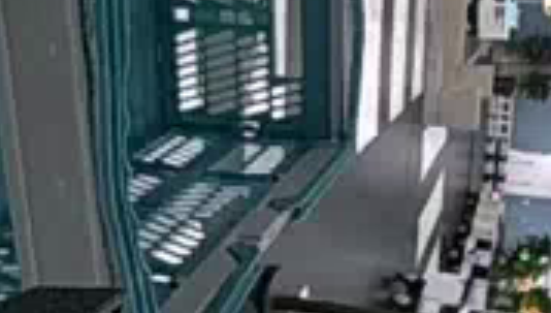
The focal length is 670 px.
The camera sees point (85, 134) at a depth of 0.226 meters.
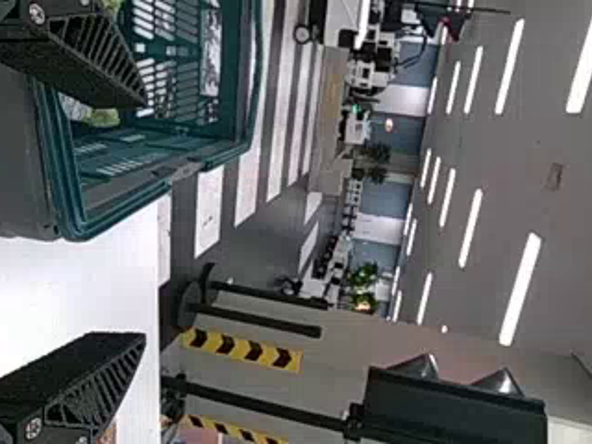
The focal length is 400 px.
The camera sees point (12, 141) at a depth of 0.188 meters.
